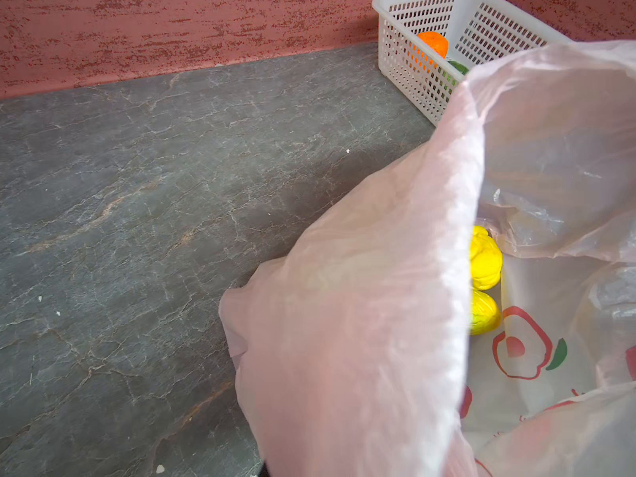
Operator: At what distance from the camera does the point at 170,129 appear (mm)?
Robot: Roughly 417mm
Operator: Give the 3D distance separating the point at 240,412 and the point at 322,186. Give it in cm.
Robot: Roughly 27.8cm
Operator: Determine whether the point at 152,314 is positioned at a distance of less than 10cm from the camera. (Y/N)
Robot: N
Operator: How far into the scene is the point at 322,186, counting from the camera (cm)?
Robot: Roughly 39.4cm
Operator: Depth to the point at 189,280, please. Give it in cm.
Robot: Roughly 30.2cm
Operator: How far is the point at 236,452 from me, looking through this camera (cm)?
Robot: Roughly 23.4cm
